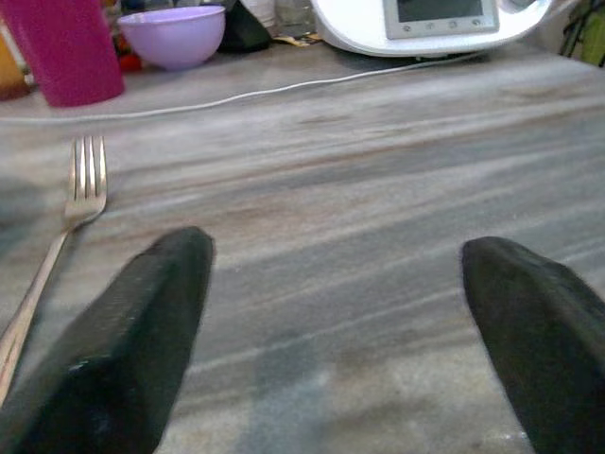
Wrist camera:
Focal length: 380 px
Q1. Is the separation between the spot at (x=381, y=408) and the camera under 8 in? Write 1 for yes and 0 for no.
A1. 1

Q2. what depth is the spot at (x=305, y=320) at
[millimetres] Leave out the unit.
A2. 152

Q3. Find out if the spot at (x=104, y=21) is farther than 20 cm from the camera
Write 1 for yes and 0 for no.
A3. 1

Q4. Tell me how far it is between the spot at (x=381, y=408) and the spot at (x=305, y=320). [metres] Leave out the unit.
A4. 0.044

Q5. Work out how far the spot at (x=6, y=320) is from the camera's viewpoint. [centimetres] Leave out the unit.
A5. 15.9

